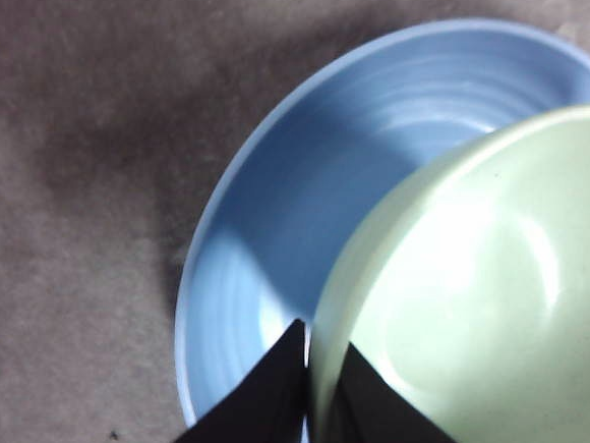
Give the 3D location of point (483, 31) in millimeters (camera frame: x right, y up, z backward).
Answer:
(60, 61, -146)

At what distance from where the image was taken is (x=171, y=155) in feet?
0.51

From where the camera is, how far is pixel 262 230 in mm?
156

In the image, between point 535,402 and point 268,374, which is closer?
point 268,374

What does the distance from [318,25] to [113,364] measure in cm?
13.5

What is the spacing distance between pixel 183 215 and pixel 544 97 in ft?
0.45

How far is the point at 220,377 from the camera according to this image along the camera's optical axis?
6.18 inches

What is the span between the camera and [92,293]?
156mm

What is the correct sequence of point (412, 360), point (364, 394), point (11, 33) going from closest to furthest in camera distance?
1. point (364, 394)
2. point (11, 33)
3. point (412, 360)

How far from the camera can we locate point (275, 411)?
7.8 centimetres

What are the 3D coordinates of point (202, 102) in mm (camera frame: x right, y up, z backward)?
(-30, 39, -153)

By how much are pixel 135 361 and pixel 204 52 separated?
10.7 cm

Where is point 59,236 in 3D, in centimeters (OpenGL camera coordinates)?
(-7.4, -0.5, -15.0)

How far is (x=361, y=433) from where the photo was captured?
2.78 inches

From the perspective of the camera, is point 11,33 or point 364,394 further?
point 11,33

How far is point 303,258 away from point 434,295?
4.9cm

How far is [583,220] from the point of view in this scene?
151 millimetres

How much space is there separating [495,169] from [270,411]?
98mm

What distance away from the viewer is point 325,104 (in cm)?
14.9

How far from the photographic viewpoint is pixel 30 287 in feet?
0.49

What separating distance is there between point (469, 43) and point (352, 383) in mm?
118

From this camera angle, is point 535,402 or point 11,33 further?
point 535,402

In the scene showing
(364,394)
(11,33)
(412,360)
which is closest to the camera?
(364,394)
